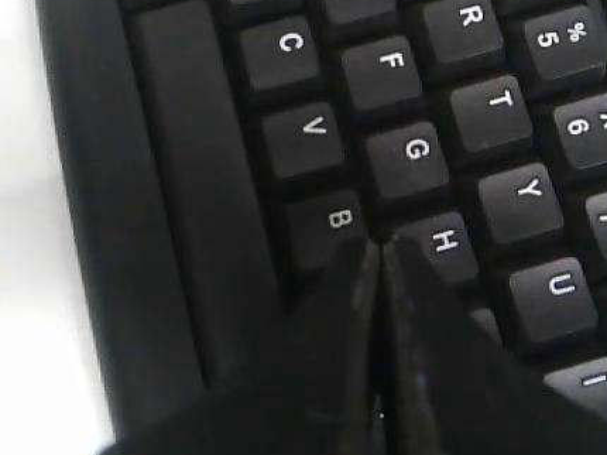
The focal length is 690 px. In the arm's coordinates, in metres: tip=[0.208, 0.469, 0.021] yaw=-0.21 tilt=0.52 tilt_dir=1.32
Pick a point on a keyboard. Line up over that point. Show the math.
Keyboard: at (387, 61)
Spot straight below the gripper: (377, 320)
Offset right in the image ≈ 0.002 m
Offset up in the image ≈ 0.050 m
Image right, in the arm's axes = (cos(yaw), sin(yaw)) = (cos(-0.21), sin(-0.21)) = (0.978, -0.208)
Image up, in the arm's axes = (-sin(yaw), cos(yaw)) = (0.208, 0.978)
Move = offset right · image right + offset up · image up = 0.002 · (0.978, -0.208) + 0.050 · (0.208, 0.978) = (0.012, 0.048) m
Goal = tip + move = (0.208, 0.469) + (0.012, 0.048) = (0.220, 0.517) m
Length of the move = √(0.012² + 0.048²) = 0.049 m
Already lined up (within 0.02 m)? 0.049 ≥ 0.02, so no
